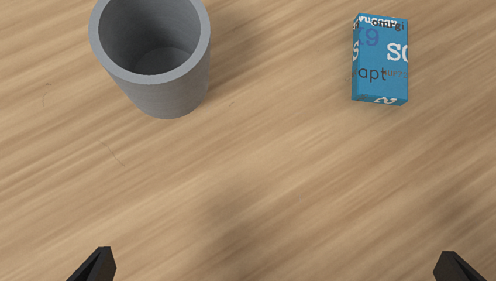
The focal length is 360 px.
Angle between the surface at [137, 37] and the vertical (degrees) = 2 degrees
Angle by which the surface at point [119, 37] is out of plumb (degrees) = 2 degrees
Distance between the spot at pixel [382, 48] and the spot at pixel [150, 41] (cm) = 13.3 cm
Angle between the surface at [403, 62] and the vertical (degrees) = 90 degrees
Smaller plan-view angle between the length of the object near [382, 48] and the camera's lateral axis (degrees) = 85 degrees
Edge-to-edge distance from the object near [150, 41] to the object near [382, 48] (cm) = 8.3 cm
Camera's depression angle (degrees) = 77 degrees
